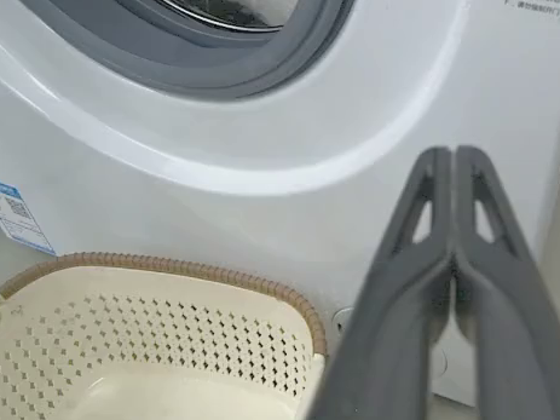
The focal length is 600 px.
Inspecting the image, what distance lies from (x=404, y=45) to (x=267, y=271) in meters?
0.285

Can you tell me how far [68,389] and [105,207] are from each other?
186 mm

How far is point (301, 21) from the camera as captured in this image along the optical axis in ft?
1.218

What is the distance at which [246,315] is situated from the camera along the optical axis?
58.5cm

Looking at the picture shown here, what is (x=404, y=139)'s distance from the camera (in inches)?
14.48

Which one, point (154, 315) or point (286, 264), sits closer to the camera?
point (286, 264)

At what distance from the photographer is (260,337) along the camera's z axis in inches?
23.51

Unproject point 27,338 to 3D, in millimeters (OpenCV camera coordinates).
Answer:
(-222, 112, 624)

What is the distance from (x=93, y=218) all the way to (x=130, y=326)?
0.373ft

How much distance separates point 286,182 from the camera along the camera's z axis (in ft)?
1.554

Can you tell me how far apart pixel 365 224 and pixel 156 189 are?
0.675ft

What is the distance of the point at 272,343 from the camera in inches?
23.31

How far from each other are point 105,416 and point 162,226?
20.1 centimetres

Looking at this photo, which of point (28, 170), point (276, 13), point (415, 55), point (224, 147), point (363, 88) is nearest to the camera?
point (415, 55)

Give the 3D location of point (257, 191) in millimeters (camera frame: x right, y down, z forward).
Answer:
(-17, -15, 492)

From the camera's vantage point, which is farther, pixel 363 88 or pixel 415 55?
pixel 363 88

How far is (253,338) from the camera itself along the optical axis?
605 mm

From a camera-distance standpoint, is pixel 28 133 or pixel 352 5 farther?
pixel 28 133

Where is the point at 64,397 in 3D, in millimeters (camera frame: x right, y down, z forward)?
(-203, 180, 672)

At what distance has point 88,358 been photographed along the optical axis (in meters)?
0.677

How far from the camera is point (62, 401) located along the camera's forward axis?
0.670m

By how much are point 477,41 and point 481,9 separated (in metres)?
0.020

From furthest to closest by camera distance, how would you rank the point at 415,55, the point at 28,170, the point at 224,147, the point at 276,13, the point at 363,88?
the point at 28,170 > the point at 276,13 > the point at 224,147 > the point at 363,88 > the point at 415,55
